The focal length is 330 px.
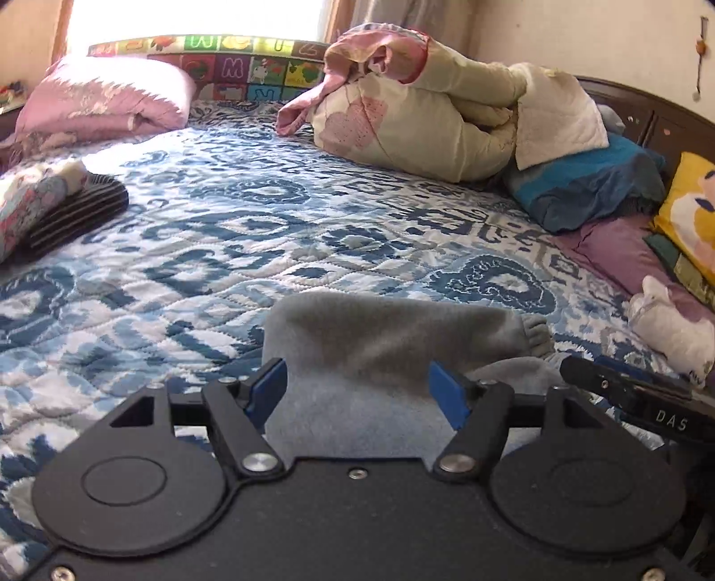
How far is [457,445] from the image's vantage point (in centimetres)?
6.5

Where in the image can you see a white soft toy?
[670,326]

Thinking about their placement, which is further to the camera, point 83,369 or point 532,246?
point 532,246

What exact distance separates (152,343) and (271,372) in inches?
6.78

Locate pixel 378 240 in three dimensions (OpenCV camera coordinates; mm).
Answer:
(26, -67, 464)

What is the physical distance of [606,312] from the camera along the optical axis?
44.1 cm

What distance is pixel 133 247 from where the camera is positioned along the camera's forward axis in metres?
0.323

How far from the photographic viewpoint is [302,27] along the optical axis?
1323 millimetres

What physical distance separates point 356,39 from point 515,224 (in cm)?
58.0

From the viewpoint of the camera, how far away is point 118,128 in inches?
30.45

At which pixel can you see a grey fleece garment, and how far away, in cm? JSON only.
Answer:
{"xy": [384, 340], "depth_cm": 21.7}

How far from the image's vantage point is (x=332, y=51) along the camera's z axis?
66.9 cm

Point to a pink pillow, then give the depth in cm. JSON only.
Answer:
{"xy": [103, 98], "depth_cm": 67.8}

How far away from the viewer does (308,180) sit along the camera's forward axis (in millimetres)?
639

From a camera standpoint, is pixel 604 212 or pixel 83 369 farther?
pixel 604 212

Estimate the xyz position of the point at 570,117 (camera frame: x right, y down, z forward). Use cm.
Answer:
(60.3, -48.9, 71.9)

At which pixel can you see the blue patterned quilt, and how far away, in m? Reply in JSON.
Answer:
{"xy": [268, 233], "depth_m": 0.418}

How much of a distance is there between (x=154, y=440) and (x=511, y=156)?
0.976 m

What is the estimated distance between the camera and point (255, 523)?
1.72 inches

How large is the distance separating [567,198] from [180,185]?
863 mm

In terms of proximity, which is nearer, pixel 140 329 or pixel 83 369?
pixel 83 369
